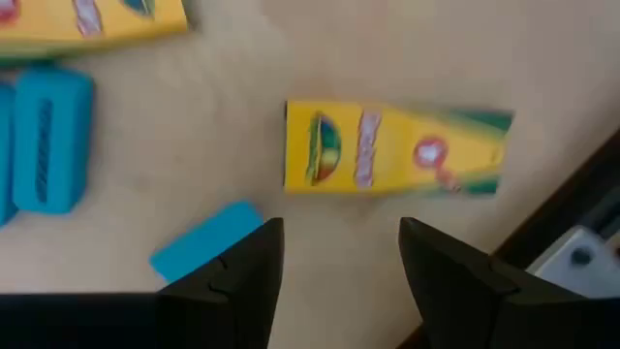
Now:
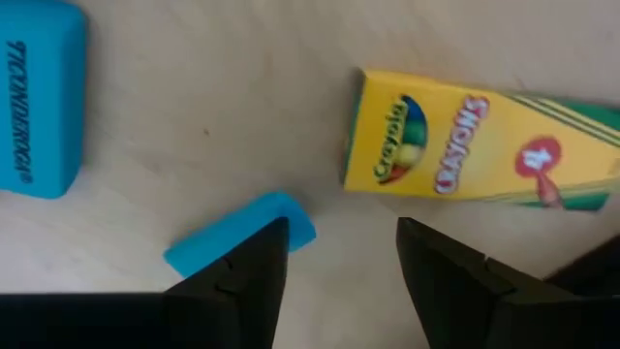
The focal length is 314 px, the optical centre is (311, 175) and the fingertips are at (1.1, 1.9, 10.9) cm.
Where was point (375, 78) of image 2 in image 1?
[294, 101]
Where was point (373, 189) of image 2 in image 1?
[307, 188]
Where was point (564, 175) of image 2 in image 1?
[455, 165]
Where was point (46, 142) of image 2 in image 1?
[60, 168]
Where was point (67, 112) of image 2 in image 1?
[76, 145]
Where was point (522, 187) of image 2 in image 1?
[425, 178]
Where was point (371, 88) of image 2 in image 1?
[292, 108]
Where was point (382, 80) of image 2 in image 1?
[299, 102]
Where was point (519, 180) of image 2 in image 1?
[421, 172]
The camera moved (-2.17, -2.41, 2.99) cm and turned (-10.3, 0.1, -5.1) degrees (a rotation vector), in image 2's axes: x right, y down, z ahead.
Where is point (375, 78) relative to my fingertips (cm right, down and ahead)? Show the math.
Match in image 1: (294, 101)
Lens distortion: small
Corrected for the turn = (294, 101) rotated by (10.3, -0.1, 5.1) degrees = (302, 37)
Shift in x = 302 − 375 = -73 px
Pixels from centre = 302 − 311 = -9 px
Depth = (focal length × move right − pixels from centre × move ahead) / shift = (314 × (-2.17) − (-9) × 2.99) / (-73) = (-681.38 − (-26.91)) / (-73) = -654.47 / (-73) = 9.0 cm
Right of the camera = (x − centre x) × depth / focal length = (375 − 311) × 9.0 / 314 = 1.8 cm
Down from the camera = (y − centre y) × depth / focal length = (78 − 175) × 9.0 / 314 = -2.8 cm
From the fingertips = (right, down, depth) − fingertips = (1.8, -2.8, 9.0) − (1.1, 1.9, 10.9) = (0.7, -4.7, -1.9) cm
Between the fingers? no
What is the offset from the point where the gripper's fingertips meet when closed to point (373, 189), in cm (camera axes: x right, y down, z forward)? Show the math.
Match in image 1: (307, 188)
Lens distortion: small
Corrected for the turn = (307, 188) rotated by (10.3, -0.1, 5.1) degrees = (308, 131)
Shift in x = 308 − 373 = -65 px
Pixels from centre = 308 − 311 = -3 px
Depth = (focal length × move right − pixels from centre × move ahead) / shift = (314 × (-2.17) − (-3) × 2.99) / (-65) = (-681.38 − (-8.97)) / (-65) = -672.41 / (-65) = 10.3 cm
Right of the camera = (x − centre x) × depth / focal length = (373 − 311) × 10.3 / 314 = 2.0 cm
Down from the camera = (y − centre y) × depth / focal length = (189 − 175) × 10.3 / 314 = 0.5 cm
From the fingertips = (right, down, depth) − fingertips = (2.0, 0.5, 10.3) − (1.1, 1.9, 10.9) = (0.9, -1.4, -0.6) cm
Between the fingers? maybe
